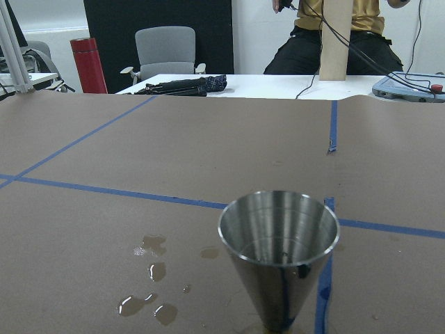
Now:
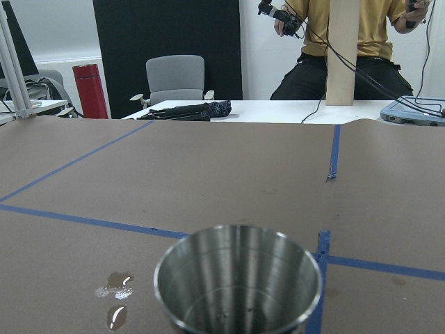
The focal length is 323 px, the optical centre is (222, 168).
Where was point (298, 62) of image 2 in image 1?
[291, 35]
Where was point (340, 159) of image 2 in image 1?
[339, 134]
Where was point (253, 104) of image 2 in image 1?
[247, 79]
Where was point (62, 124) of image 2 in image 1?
[64, 99]
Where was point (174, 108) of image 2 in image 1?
[170, 83]
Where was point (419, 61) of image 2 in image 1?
[409, 35]
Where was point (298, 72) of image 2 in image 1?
[291, 46]
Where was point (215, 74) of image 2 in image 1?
[206, 46]
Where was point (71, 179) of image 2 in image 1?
[87, 153]
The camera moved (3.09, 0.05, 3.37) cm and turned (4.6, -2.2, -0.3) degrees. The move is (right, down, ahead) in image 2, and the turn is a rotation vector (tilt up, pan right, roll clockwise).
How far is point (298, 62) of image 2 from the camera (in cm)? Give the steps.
Same point in image 1: (291, 35)
Lens distortion: small
With the camera's turn undone = (291, 35) rotated by (-4.6, 2.2, 0.3) degrees = (302, 64)
Shift in x = 302 - 298 = 4 px, too small to triangulate
Estimated depth ~ 160.8 cm
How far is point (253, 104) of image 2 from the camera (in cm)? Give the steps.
Same point in image 1: (247, 79)
Lens distortion: small
With the camera's turn undone = (247, 79) rotated by (-4.6, 2.2, 0.3) degrees = (259, 106)
Shift in x = 259 - 253 = 6 px, too small to triangulate
Estimated depth ~ 129.2 cm
